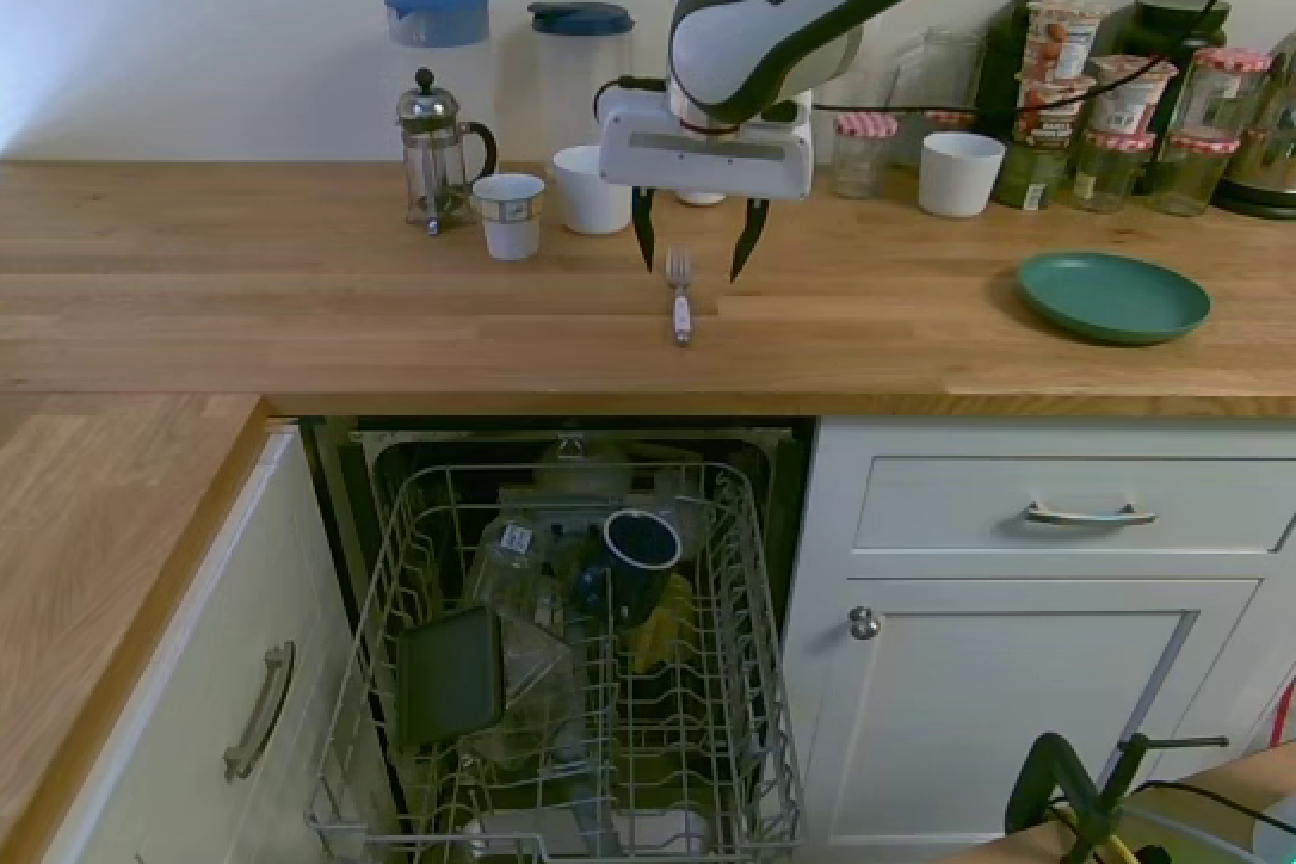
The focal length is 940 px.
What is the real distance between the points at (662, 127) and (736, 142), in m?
0.068
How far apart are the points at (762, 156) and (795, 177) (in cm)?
3.7
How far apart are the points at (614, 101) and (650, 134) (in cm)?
4.3
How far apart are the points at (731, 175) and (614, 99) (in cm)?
12.6
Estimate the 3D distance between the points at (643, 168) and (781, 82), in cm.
23.1
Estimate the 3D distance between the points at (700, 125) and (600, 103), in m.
0.096
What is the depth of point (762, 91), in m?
0.659
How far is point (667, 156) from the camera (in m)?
0.864
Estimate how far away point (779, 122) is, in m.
0.813
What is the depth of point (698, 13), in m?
0.652
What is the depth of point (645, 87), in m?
0.834
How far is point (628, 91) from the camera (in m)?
0.843
